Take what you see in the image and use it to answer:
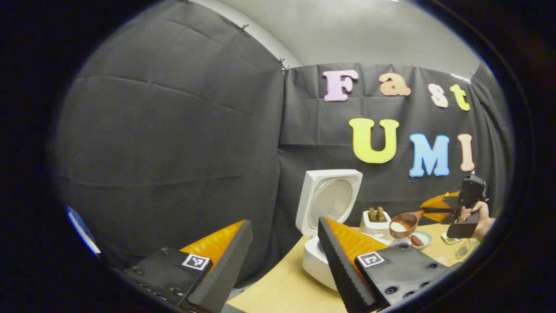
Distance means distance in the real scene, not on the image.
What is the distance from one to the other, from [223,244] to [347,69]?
1452 mm

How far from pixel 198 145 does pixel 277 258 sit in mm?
1310

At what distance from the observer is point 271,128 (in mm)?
1138

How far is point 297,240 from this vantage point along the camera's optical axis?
1089 mm

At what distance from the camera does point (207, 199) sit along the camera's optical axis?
672 mm

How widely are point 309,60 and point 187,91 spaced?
325.0cm

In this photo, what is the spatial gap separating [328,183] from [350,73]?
44.48 inches

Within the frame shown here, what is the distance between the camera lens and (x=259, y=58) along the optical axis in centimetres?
96.2

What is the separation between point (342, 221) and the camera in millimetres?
530

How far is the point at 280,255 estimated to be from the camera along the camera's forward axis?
3.888 ft

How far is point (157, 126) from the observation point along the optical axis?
0.435m

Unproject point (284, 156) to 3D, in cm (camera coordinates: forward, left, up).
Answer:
(117.5, -5.0, 0.2)

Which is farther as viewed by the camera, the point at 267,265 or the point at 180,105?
the point at 267,265

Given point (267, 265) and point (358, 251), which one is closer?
point (358, 251)

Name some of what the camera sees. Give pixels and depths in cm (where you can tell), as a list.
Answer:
- white rice cooker (316, 262): 35.5 cm
- wooden spoon (402, 223)
- toaster (376, 221): 54.0 cm

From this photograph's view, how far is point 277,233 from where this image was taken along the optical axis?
1.153 m

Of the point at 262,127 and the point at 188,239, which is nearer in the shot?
the point at 188,239

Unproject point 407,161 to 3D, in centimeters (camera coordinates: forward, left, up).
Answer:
(75.4, -85.7, -4.0)
